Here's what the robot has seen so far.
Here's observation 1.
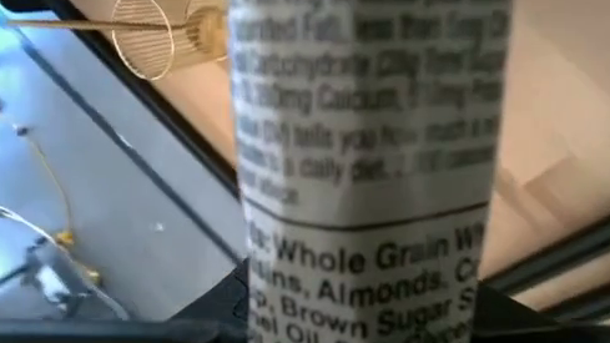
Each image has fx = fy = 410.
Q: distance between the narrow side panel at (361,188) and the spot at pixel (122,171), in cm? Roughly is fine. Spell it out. Two hundred thirty-six centimetres
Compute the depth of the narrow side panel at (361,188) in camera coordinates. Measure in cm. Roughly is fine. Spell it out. Five centimetres
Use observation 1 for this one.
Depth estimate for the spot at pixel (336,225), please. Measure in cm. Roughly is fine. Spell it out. Five centimetres
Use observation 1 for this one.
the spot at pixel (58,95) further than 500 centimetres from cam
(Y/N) N
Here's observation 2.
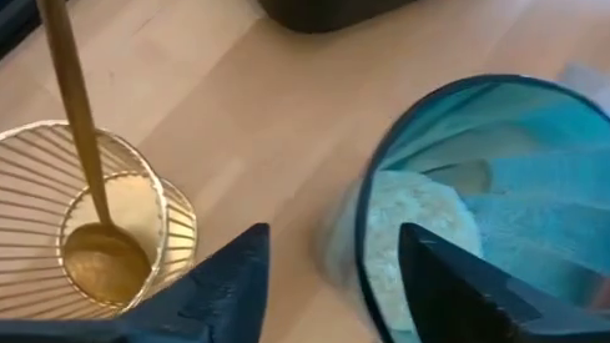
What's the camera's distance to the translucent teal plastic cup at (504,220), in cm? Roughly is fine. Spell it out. Seventeen centimetres
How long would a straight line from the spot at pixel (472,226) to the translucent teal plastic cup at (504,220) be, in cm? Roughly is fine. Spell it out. Two centimetres
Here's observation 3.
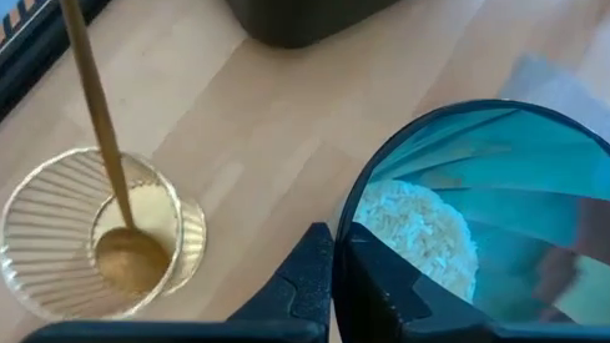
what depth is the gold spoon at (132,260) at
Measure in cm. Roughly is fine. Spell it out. Twenty-five centimetres
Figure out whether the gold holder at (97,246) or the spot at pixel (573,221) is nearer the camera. The spot at pixel (573,221)
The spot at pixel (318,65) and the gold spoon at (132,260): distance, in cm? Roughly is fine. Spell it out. Nineteen centimetres
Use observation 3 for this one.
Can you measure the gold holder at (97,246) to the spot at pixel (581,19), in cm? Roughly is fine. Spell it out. Forty-three centimetres
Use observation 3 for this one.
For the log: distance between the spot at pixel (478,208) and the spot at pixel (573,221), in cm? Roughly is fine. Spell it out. Three centimetres
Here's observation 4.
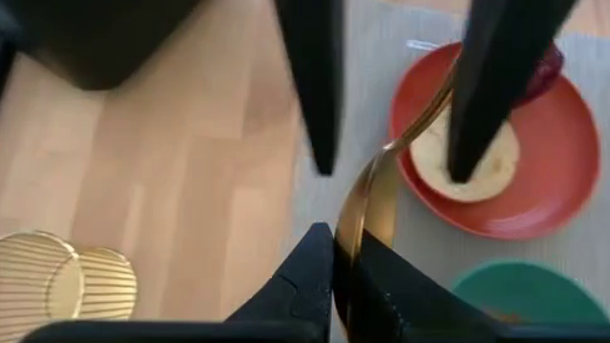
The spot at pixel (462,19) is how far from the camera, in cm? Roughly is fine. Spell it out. Forty-five centimetres
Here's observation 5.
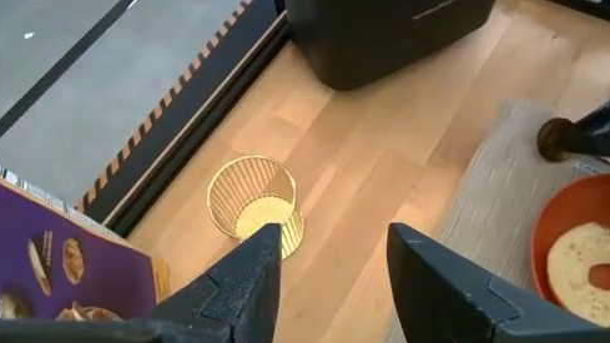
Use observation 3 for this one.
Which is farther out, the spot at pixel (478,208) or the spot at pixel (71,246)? The spot at pixel (71,246)
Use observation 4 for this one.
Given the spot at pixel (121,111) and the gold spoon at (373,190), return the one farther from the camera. The spot at pixel (121,111)
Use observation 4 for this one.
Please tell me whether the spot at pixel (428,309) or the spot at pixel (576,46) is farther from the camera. The spot at pixel (576,46)
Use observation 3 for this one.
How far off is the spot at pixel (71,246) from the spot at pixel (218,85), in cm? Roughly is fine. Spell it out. Fifteen centimetres
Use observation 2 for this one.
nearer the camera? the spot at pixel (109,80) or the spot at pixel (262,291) The spot at pixel (262,291)
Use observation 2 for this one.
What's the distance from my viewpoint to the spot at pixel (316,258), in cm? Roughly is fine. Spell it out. Twenty-five centimetres
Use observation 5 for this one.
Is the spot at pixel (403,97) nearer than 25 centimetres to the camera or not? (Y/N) N
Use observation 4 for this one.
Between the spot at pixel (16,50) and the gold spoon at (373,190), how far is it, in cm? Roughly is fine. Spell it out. Forty-five centimetres
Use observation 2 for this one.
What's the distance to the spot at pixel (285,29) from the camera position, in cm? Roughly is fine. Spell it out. Twenty-eight centimetres
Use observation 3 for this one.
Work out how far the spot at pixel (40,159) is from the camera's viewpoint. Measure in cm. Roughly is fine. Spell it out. Twenty-seven centimetres
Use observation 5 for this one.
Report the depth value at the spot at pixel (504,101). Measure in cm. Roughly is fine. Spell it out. Forty-nine centimetres
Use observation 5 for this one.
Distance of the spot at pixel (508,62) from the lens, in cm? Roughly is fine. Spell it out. Fifty-two centimetres
